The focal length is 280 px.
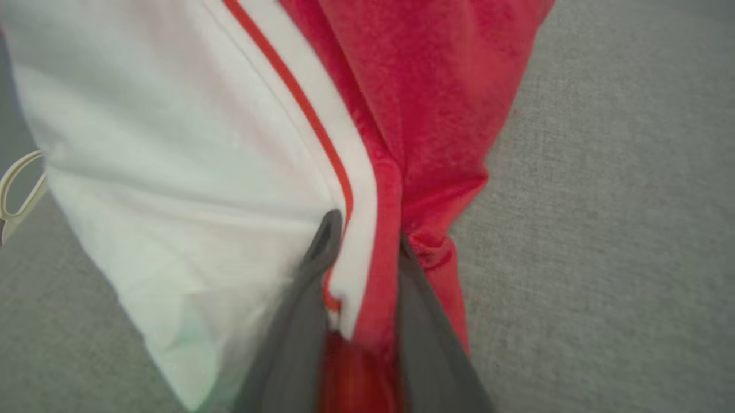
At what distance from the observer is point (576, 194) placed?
9.9cm

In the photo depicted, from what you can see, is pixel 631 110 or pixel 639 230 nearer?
pixel 639 230

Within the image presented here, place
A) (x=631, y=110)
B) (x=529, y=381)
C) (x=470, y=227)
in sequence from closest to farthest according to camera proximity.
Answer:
(x=529, y=381), (x=470, y=227), (x=631, y=110)

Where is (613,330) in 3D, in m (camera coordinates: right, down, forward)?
(0.073, 0.038, 0.079)

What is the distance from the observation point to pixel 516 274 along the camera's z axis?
3.48 inches

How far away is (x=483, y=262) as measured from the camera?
0.298 ft

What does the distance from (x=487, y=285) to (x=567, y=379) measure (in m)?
0.03

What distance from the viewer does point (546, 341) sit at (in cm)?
8.0

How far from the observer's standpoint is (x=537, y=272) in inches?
3.47

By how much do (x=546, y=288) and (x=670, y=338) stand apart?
0.04 m

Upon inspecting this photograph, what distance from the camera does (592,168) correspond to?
0.340ft

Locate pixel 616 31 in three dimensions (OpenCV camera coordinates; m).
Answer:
(0.140, -0.094, 0.149)

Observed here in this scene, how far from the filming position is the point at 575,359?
0.08 m

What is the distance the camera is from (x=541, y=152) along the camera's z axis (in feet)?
0.36

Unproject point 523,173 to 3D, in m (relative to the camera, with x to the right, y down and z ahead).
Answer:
(0.059, -0.010, 0.104)

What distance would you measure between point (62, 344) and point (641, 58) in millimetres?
277

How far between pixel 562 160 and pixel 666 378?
74mm

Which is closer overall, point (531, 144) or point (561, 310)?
point (561, 310)

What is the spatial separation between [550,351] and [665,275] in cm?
4.7

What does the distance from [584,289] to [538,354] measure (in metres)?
0.03

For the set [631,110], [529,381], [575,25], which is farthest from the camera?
[575,25]

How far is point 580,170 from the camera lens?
0.10 m
